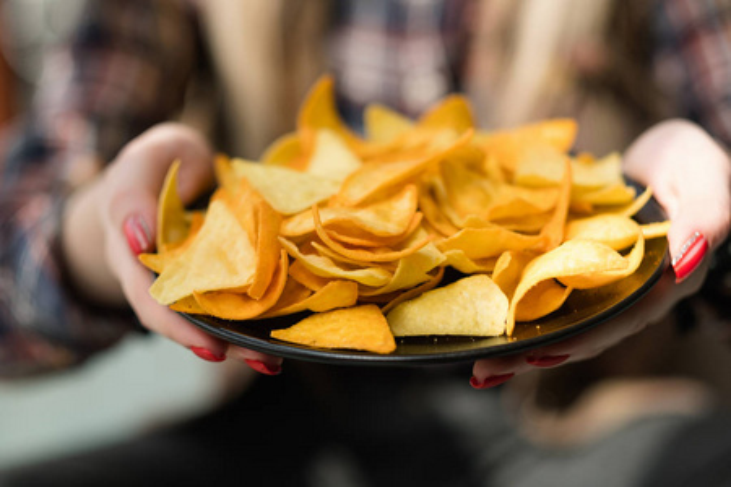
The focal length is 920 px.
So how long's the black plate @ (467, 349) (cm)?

I'd guess 20.4 cm.

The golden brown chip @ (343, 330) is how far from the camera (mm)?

Roughly 396 mm from the viewpoint.

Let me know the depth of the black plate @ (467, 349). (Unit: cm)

38.5 cm from the camera.

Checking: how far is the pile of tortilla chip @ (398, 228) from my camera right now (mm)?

Approximately 444 mm.

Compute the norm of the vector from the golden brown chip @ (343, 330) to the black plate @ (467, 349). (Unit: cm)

It's about 5.3 cm.

